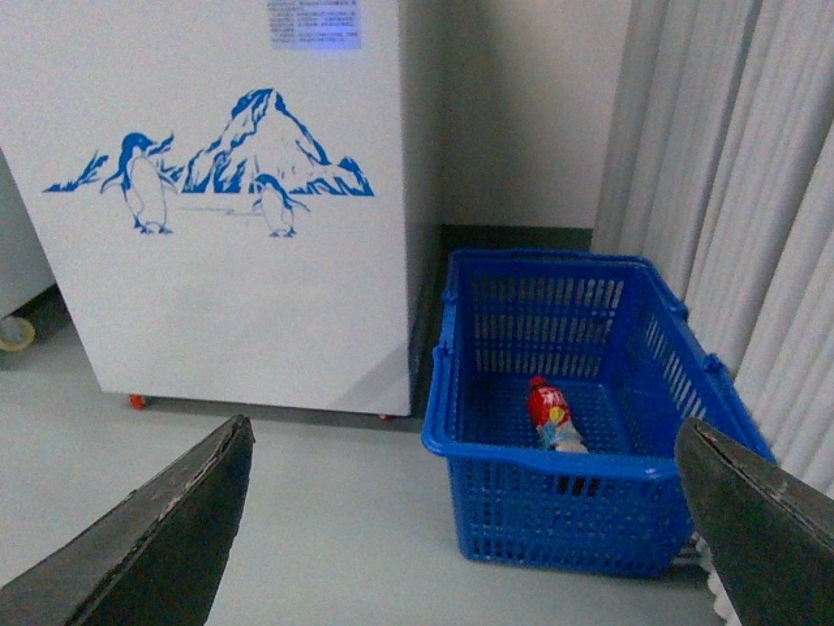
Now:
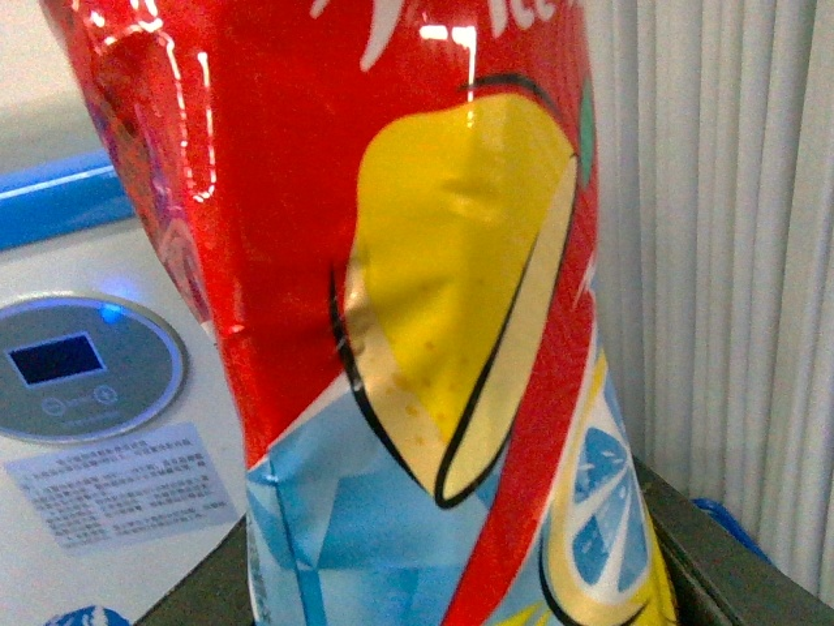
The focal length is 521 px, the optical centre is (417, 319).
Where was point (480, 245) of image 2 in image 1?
out of view
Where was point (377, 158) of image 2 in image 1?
out of view
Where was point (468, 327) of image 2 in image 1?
out of view
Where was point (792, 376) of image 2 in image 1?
out of view
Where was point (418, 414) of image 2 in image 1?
out of view
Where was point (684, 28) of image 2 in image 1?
out of view
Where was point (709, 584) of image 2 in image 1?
on the gripper
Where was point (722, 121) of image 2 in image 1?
out of view
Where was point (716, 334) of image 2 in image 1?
out of view
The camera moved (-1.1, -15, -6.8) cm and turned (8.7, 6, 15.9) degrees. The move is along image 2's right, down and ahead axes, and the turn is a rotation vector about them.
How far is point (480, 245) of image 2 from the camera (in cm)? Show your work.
In image 1: out of view, so can't triangulate
Estimated depth ≈ 6.1 cm
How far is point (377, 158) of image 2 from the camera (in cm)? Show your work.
In image 1: out of view, so can't triangulate
Estimated depth ≈ 6.1 cm
